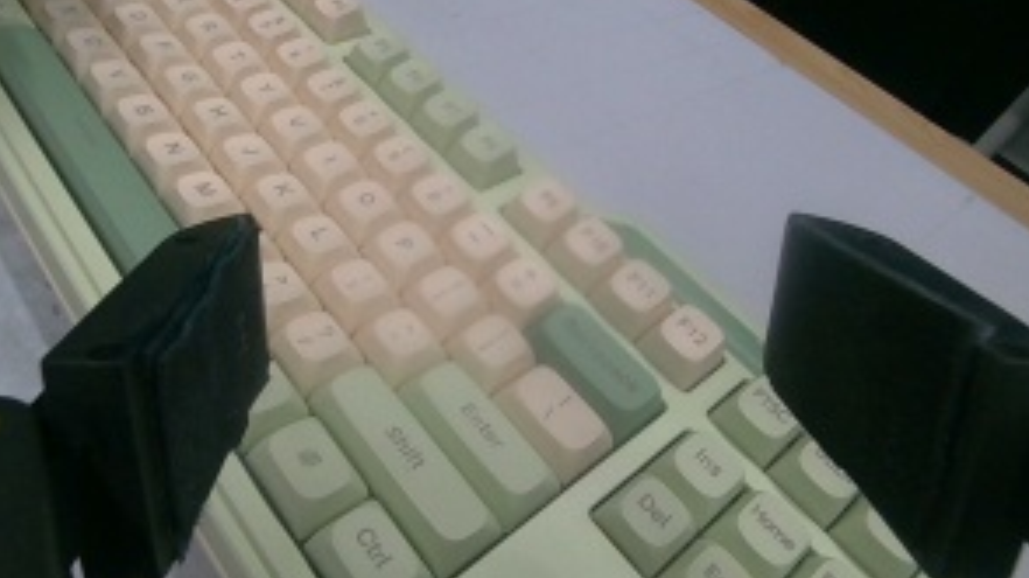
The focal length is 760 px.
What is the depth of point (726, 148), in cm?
34.8
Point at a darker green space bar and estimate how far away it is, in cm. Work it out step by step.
Pixel: (110, 190)
Endpoints: (50, 159), (104, 121)
Apparent span = sqrt((104 - 50)^2 + (159 - 121)^2) = 66 px
Real span: about 1.8 cm
Distance from the camera = focal length * real span / apparent span = 760 * 1.8 / 66 = 20.7 cm
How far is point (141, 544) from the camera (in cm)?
7.0
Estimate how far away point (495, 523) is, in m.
0.16
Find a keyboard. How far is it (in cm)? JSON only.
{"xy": [526, 481], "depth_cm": 16.8}
